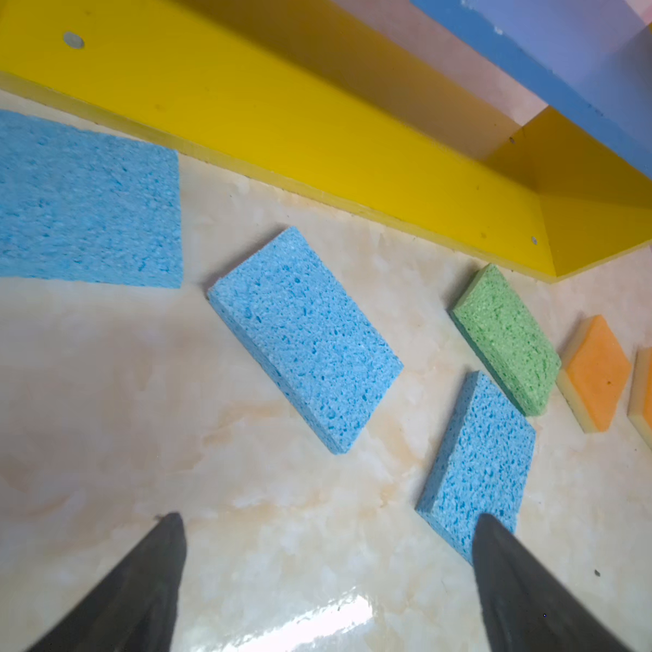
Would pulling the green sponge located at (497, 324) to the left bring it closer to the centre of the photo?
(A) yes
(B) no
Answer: (A) yes
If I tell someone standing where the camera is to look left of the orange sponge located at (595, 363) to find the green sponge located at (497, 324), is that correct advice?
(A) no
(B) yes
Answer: (B) yes
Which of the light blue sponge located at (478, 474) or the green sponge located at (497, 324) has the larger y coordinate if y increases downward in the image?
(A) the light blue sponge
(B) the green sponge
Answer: (A) the light blue sponge
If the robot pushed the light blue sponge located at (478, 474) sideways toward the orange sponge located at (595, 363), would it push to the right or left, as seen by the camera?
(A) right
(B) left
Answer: (A) right
